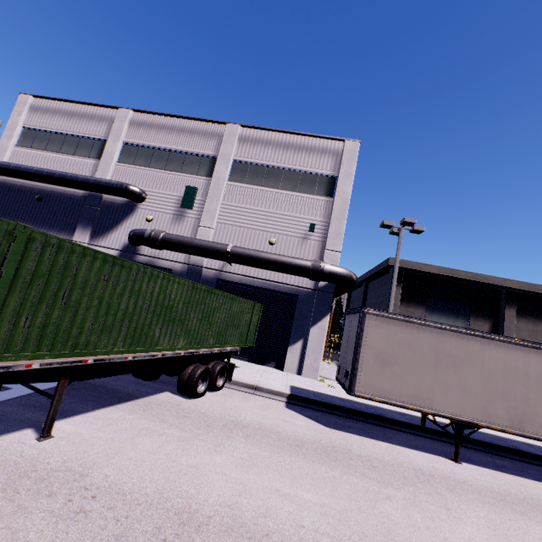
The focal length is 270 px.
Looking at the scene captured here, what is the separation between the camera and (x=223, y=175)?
17.7m

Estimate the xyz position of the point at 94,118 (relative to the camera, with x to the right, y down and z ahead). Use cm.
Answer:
(-1271, -1100, 1950)

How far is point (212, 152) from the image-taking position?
18312mm

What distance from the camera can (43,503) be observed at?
3.66 meters

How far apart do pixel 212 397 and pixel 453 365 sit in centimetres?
791

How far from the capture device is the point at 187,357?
9.09 meters

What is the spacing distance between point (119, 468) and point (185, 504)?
1.39 metres

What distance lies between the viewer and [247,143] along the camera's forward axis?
59.8ft

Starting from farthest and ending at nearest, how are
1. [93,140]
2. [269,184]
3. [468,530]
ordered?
1. [93,140]
2. [269,184]
3. [468,530]

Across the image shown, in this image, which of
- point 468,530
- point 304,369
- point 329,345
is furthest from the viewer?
point 329,345

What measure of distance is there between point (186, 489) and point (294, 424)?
4.60 metres

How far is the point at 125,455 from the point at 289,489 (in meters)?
3.14

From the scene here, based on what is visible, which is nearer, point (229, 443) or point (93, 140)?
point (229, 443)

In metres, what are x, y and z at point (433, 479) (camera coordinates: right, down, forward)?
(4.07, 5.23, 6.79)

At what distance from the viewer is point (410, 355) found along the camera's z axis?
8695 millimetres

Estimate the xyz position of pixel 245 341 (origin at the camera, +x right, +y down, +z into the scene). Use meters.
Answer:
(-1.22, 3.33, 12.76)

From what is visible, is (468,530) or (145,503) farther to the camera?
(468,530)

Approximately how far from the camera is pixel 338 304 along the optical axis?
133ft

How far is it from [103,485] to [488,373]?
10.3 metres

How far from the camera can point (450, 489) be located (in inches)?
256

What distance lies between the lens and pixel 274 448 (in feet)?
21.7

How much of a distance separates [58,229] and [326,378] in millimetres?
20147
